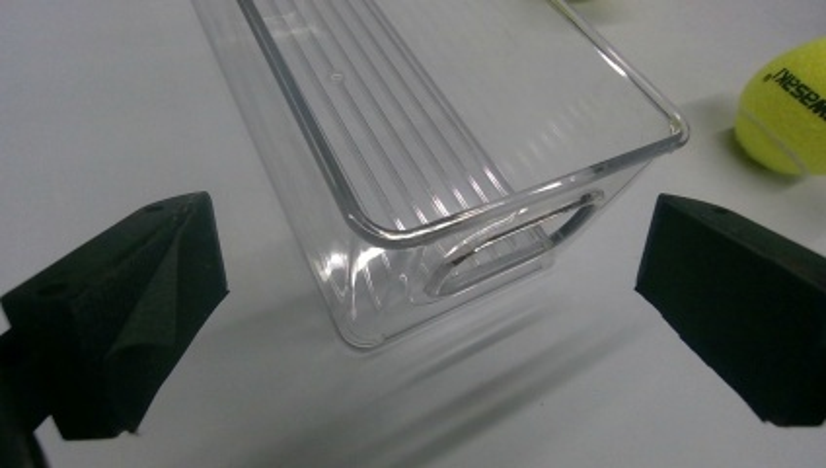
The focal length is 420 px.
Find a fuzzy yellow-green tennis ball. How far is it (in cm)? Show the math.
Location: (782, 114)
Edges: (780, 57), (780, 172)
Span in pixels = 172 - 57 = 115 px
True span: about 5.6 cm
Depth = focal length * true span / span in pixels = 420 * 5.6 / 115 = 20.5 cm
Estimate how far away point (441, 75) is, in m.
0.217
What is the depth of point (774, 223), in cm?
20.7
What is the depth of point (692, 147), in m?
0.227
